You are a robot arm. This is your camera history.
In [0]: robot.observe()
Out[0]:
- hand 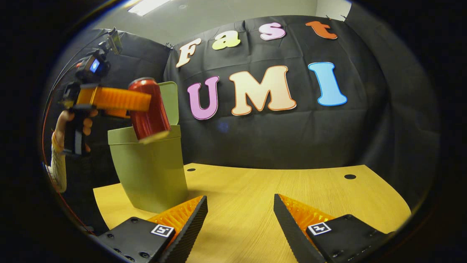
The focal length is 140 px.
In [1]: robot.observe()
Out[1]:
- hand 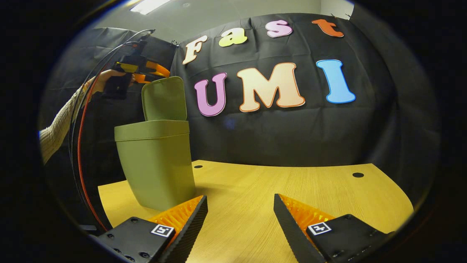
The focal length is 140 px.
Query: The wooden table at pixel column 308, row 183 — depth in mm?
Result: Its depth is about 426 mm.
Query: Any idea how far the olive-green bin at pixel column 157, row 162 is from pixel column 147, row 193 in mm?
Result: ~132 mm
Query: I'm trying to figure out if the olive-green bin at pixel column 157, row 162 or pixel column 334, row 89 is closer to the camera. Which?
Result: The olive-green bin at pixel column 157, row 162 is in front.
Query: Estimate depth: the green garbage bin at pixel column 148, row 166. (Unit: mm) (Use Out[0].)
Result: 275 mm.
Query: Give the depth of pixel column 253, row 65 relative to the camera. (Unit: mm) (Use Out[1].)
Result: Roughly 731 mm from the viewpoint.
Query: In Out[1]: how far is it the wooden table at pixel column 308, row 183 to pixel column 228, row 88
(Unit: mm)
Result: I'd say 763 mm.
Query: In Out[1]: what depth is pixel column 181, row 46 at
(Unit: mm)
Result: Approximately 1101 mm.
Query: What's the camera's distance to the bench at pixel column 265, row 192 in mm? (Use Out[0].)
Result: Maybe 445 mm.
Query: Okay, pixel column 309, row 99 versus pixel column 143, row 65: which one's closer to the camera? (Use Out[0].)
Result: Pixel column 309, row 99 is the nearer one.
